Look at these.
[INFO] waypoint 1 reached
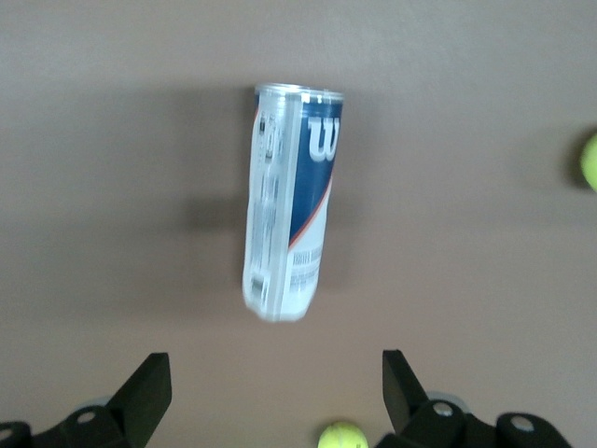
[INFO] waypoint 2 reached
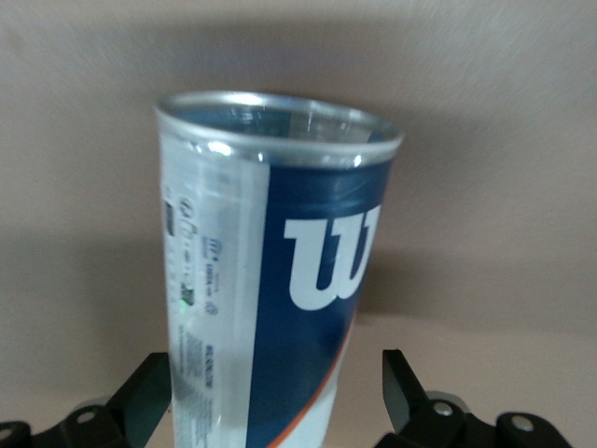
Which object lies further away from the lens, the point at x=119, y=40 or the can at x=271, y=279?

the point at x=119, y=40

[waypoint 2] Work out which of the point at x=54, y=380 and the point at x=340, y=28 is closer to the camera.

the point at x=340, y=28

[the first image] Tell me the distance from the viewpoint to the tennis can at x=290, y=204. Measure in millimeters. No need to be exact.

297mm

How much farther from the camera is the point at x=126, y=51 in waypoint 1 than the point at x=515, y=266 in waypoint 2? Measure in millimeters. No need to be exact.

157mm

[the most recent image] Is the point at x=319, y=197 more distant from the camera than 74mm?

yes

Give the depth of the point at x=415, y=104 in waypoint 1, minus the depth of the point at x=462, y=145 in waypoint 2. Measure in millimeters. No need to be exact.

186mm

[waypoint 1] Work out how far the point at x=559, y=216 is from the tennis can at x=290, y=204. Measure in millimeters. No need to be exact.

281mm

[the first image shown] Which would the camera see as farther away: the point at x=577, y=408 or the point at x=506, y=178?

the point at x=577, y=408

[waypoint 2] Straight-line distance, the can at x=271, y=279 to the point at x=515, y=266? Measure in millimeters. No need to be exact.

122mm

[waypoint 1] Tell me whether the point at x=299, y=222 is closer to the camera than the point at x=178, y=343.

yes

